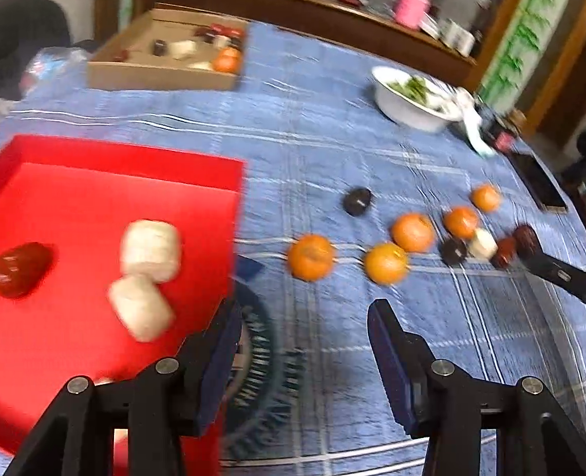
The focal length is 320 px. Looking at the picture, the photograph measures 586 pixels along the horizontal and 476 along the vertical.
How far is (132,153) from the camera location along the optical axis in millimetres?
223

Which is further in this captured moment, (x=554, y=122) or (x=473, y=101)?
(x=554, y=122)

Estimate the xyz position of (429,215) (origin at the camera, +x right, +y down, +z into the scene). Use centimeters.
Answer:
(13.9, -2.2, 30.1)

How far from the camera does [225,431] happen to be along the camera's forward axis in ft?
0.478

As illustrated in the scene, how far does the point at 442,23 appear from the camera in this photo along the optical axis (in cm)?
70.3

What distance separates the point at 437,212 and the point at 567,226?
29.9 cm

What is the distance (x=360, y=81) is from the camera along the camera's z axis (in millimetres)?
497

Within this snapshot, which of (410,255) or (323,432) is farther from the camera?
(410,255)

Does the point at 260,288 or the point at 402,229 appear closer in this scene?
the point at 260,288

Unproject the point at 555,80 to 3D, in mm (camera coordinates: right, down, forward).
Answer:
(801, -471, 616)

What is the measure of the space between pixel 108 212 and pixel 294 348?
168 mm

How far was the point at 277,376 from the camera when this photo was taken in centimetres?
17.3

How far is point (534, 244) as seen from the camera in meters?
0.282

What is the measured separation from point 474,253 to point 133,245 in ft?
0.966

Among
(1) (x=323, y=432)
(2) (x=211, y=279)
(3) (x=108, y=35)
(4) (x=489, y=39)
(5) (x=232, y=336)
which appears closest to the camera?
(5) (x=232, y=336)

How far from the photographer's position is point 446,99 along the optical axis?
0.426 meters

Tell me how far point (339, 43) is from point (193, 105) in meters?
0.630

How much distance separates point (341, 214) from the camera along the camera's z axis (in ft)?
0.888

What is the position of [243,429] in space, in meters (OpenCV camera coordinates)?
(-0.028, 0.105, 0.149)

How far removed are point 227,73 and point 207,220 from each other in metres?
0.204

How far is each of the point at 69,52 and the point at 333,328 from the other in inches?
39.88

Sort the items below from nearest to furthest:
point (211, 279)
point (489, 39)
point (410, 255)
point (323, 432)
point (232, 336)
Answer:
1. point (232, 336)
2. point (323, 432)
3. point (211, 279)
4. point (410, 255)
5. point (489, 39)

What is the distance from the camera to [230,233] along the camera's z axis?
0.754 ft
